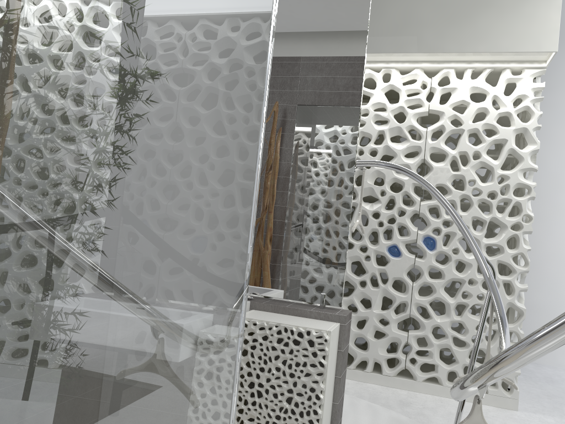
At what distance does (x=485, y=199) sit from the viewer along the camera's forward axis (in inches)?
180

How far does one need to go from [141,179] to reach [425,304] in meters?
4.39

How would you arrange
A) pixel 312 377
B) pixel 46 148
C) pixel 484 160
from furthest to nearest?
pixel 484 160 → pixel 312 377 → pixel 46 148

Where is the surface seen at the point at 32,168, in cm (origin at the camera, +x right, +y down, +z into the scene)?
(-24, -4, 47)

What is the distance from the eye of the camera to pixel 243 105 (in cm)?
96

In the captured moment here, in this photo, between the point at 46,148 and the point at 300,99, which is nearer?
the point at 46,148

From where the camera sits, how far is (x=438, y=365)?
4.59 m

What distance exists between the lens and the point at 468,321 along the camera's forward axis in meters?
4.53

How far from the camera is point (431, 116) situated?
535cm

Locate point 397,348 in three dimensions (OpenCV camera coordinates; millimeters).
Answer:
(1165, 1382, 4953)

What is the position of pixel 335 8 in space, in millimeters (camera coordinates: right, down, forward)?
(296, -1145, 2748)

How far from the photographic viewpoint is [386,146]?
15.9 ft

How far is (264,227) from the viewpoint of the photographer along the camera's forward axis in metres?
2.79

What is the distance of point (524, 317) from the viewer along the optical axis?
440 cm

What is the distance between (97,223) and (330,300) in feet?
7.19

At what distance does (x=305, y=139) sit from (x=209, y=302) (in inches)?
77.4

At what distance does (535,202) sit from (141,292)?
6822mm

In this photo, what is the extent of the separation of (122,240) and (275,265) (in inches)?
85.0

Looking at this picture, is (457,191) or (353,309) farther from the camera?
(353,309)

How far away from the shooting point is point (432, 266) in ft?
15.4

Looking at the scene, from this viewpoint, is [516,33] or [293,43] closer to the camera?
[293,43]

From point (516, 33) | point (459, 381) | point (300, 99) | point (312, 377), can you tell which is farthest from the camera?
point (516, 33)

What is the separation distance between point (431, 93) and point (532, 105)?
1269mm
